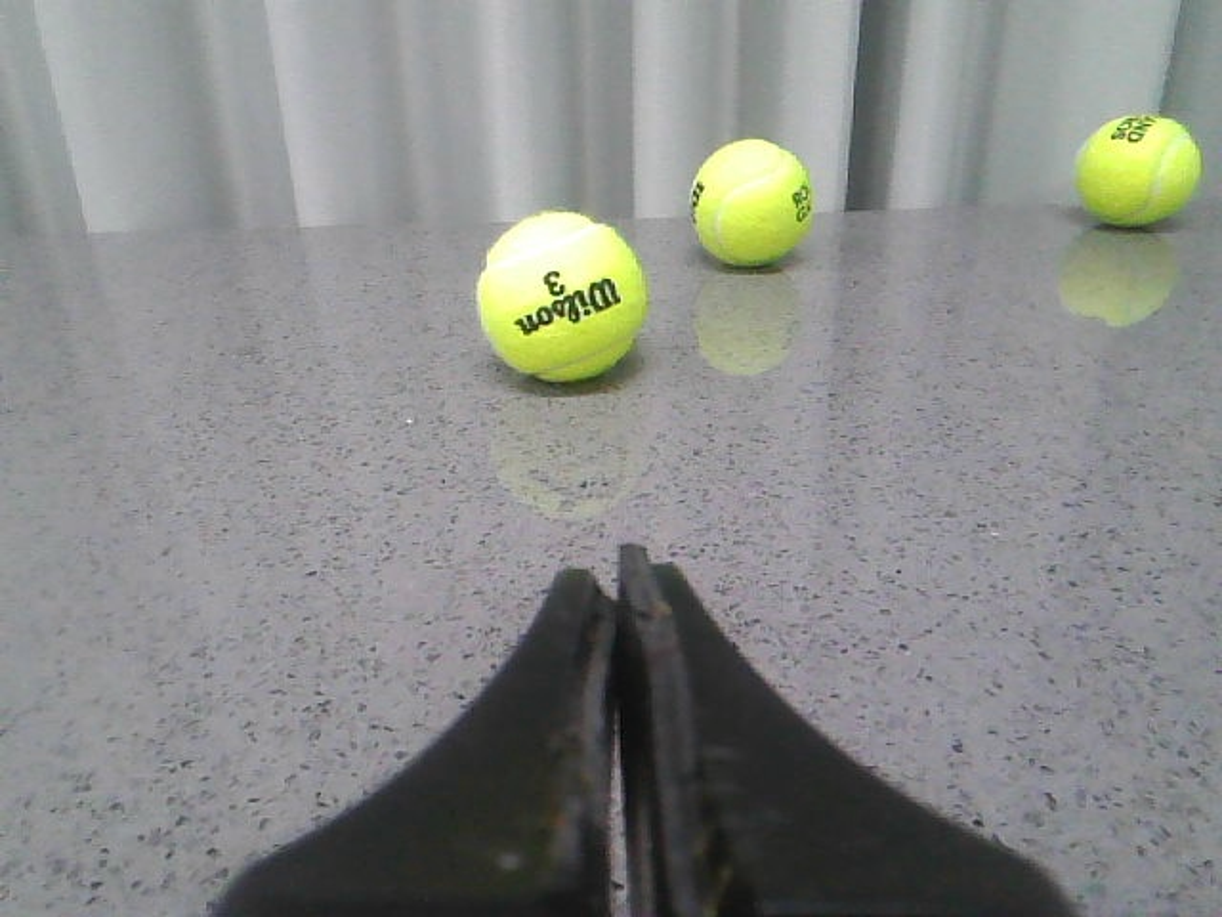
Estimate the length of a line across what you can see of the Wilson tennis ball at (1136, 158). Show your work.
Actual size ≈ 6.3 cm
Endpoints: (1130, 118), (1147, 223)
Apparent size = sqrt((1147 - 1130)^2 + (223 - 118)^2) = 106 px
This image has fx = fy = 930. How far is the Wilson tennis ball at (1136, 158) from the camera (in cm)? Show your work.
Depth = focal length * actual size / apparent size = 930 * 6.3 / 106 = 55.3 cm
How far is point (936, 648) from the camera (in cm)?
23.4
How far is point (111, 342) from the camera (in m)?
0.463
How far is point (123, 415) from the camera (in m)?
0.383
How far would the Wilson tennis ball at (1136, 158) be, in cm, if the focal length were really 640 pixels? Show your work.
Depth = focal length * actual size / apparent size = 640 * 6.3 / 106 = 38.0 cm
